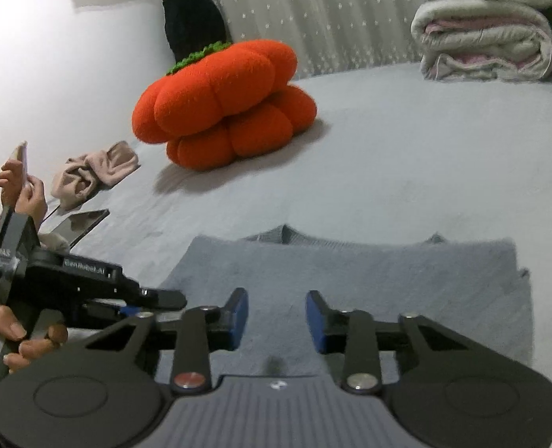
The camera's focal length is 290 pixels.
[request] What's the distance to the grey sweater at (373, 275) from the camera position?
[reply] ~20.9 centimeters
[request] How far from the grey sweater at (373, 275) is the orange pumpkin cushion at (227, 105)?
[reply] ~39.2 centimeters
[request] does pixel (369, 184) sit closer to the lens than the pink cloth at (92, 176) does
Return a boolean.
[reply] true
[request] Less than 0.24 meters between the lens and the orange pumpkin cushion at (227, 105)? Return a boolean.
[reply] false
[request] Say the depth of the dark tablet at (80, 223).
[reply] ~56.9 centimeters
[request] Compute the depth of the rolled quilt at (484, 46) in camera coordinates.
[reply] ~58.3 centimeters
